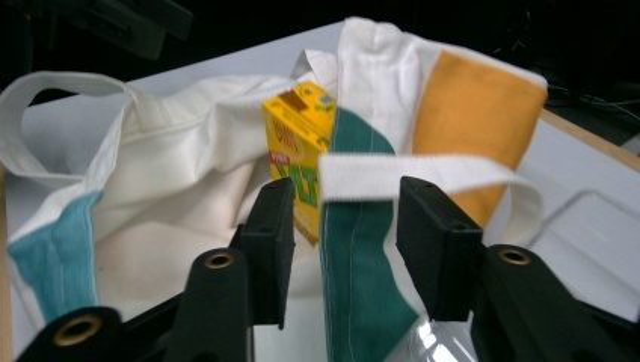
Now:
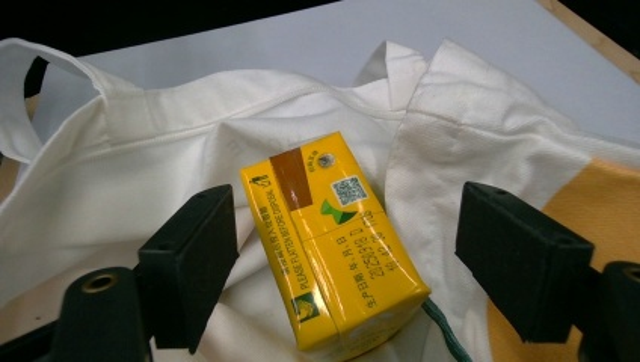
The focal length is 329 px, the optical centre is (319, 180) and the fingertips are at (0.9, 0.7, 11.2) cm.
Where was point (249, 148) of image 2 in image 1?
[237, 121]
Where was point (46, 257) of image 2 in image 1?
[105, 215]
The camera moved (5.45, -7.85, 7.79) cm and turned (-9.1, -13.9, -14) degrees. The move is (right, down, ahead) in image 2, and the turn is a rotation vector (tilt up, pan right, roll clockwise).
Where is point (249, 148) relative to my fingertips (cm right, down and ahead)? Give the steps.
Match in image 1: (237, 121)
Lens distortion: small
With the camera's turn undone = (237, 121) rotated by (9.1, 13.9, 14) degrees = (339, 59)
Parallax in x = 339 - 249 = 90 px
Pixels from centre = 339 - 319 = 20 px
Depth = (focal length * move right - pixels from centre * move ahead) / parallax = (329 * 5.45 - 20 * 7.79) / 90 = (1793.05 - 155.8) / 90 = 1637.25 / 90 = 18.2 cm
Right of the camera = (x - centre x) * depth / focal length = (249 - 319) * 18.2 / 329 = -3.9 cm
Down from the camera = (y - centre y) * depth / focal length = (148 - 180) * 18.2 / 329 = -1.8 cm
From the fingertips = (right, down, depth) - fingertips = (-3.9, -1.8, 18.2) - (0.9, 0.7, 11.2) = (-4.8, -2.5, 7.0) cm
Between the fingers? no
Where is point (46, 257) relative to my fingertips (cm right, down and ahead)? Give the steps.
Match in image 1: (105, 215)
Lens distortion: small
With the camera's turn undone = (105, 215) rotated by (9.1, 13.9, 14) degrees = (207, 124)
Parallax in x = 207 - 46 = 161 px
Pixels from centre = 207 - 319 = -112 px
Depth = (focal length * move right - pixels from centre * move ahead) / parallax = (329 * 5.45 - (-112) * 7.79) / 161 = (1793.05 - (-872.48)) / 161 = 2665.53 / 161 = 16.6 cm
Right of the camera: about -14.0 cm
Down from the camera: about 3.9 cm
From the fingertips = (right, down, depth) - fingertips = (-14.0, 3.9, 16.6) - (0.9, 0.7, 11.2) = (-14.9, 3.2, 5.4) cm
Between the fingers? no
